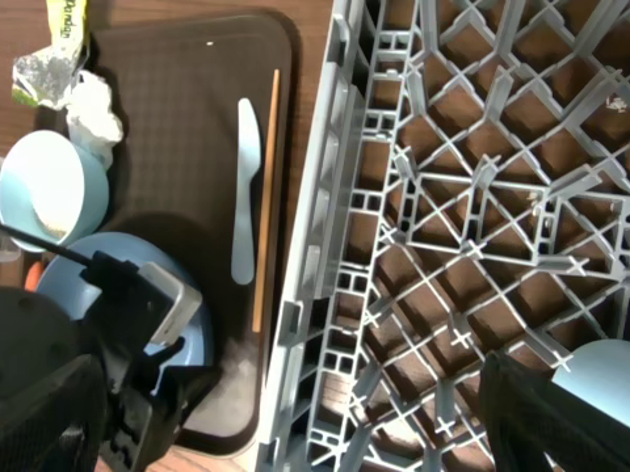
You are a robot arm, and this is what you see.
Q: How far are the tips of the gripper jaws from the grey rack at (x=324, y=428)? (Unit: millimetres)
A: 289 mm.
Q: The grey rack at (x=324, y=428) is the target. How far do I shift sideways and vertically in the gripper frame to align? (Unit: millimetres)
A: 22 mm to the right, then 223 mm down.
